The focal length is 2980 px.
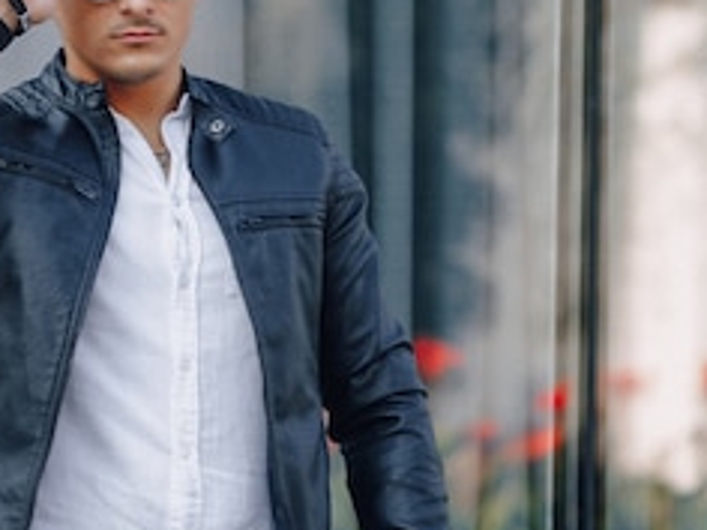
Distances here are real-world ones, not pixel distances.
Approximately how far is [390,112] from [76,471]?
283 centimetres

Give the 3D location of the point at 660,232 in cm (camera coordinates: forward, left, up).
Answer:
(671, -69, 7)

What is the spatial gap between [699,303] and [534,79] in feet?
2.14

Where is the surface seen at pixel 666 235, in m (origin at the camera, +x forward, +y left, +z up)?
(6.72, -0.71, 0.07)

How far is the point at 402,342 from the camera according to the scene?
4036 millimetres

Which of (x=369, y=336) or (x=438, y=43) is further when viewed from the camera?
(x=438, y=43)

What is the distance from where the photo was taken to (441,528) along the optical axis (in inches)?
155

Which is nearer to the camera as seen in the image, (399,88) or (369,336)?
(369,336)

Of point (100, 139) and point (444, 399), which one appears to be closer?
point (100, 139)

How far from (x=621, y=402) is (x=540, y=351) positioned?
0.24 m

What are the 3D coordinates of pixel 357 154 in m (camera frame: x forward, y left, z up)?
(6.40, -0.01, 0.24)

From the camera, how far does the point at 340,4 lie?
20.9 feet

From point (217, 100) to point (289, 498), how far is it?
547 mm

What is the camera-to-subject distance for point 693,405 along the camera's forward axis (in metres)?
6.74

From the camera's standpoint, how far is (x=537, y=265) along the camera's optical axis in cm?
657

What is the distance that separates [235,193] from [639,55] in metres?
3.02

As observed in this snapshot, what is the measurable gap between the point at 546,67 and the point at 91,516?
3.11 m

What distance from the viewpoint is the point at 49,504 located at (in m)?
3.69

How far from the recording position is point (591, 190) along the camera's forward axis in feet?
21.7

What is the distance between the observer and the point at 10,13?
366 cm

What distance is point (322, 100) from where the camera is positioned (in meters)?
6.34
